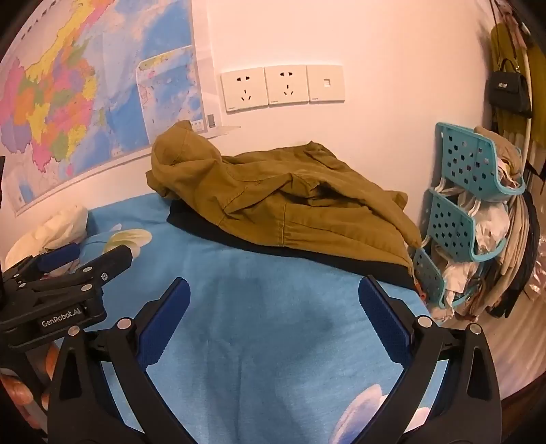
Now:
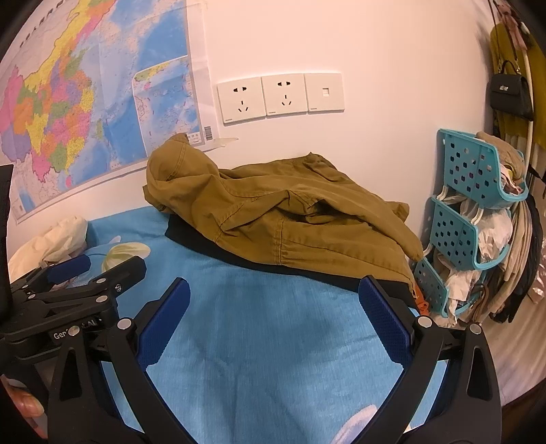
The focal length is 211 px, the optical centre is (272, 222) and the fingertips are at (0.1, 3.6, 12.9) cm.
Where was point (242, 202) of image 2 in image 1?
[246, 185]
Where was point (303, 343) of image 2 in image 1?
[307, 324]
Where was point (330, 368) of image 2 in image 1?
[334, 347]
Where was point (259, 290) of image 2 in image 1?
[262, 273]
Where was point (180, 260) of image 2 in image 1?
[182, 245]
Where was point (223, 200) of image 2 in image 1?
[226, 184]
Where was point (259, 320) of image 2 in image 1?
[263, 302]
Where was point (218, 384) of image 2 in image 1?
[222, 366]
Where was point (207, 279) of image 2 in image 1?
[210, 263]
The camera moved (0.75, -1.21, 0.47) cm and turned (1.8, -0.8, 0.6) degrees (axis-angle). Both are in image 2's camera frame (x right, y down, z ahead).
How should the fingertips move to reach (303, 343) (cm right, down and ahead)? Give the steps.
Match in image 1: (307, 324)
Lens distortion: too large to triangulate
Estimated depth ≈ 16.8 cm
Right of the camera ≈ 2.8 cm
Down from the camera ≈ 11.1 cm
Offset = (right, down, depth) - fingertips = (2.8, 11.1, 16.8) - (0.1, 3.6, 12.9) = (2.7, 7.5, 3.9) cm
Would the fingertips close on that exact spot? no
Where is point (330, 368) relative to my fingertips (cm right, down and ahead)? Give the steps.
Match in image 1: (334, 347)
Lens distortion: too large to triangulate
Estimated depth ≈ 14.3 cm
Right of the camera ≈ 5.0 cm
Down from the camera ≈ 12.4 cm
Offset = (right, down, depth) - fingertips = (5.0, 12.4, 14.3) - (0.1, 3.6, 12.9) = (4.9, 8.8, 1.4) cm
Would the fingertips close on that exact spot? no
